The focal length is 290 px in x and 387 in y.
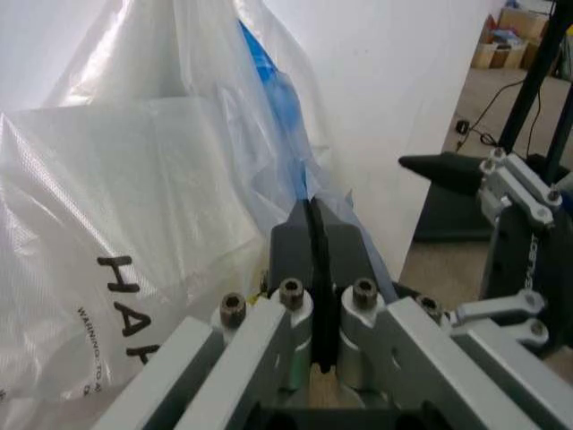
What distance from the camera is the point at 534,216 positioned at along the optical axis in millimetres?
196

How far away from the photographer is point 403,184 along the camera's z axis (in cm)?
54.2

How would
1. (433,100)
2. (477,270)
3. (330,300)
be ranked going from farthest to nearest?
1. (477,270)
2. (433,100)
3. (330,300)

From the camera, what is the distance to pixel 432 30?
0.419 metres

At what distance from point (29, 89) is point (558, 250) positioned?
0.373m

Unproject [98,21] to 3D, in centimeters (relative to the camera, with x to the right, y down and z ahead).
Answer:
(-13.8, -10.8, 21.4)

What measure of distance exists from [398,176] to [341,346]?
47.1 centimetres

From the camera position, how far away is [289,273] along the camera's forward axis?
0.324ft

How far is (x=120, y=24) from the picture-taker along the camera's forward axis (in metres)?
0.211

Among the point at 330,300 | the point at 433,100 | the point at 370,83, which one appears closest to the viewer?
the point at 330,300

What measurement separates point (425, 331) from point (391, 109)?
0.409 metres

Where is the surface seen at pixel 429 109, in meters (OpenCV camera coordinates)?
(0.248, -0.136, 0.496)

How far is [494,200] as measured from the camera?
0.226 meters

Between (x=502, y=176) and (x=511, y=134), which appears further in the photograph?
(x=511, y=134)

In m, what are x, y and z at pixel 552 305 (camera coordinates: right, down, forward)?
(0.163, 0.041, 0.176)

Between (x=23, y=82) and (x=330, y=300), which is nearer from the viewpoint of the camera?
(x=330, y=300)

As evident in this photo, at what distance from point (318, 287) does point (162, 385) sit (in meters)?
0.054

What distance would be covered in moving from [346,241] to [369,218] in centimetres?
42.1

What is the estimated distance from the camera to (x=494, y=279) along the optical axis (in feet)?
0.640

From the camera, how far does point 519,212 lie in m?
0.207

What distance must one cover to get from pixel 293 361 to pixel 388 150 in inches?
16.78

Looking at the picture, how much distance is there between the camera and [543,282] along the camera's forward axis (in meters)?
0.184

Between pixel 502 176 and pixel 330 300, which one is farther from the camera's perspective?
pixel 502 176
